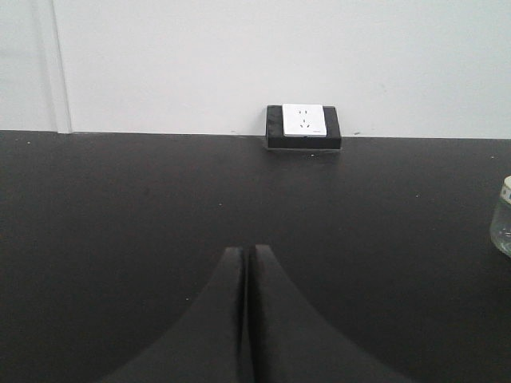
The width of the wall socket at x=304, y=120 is 86 millimeters.
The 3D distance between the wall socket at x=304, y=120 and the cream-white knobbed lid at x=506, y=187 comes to 429 millimeters.
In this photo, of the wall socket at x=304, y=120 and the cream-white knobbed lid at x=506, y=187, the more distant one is the wall socket.
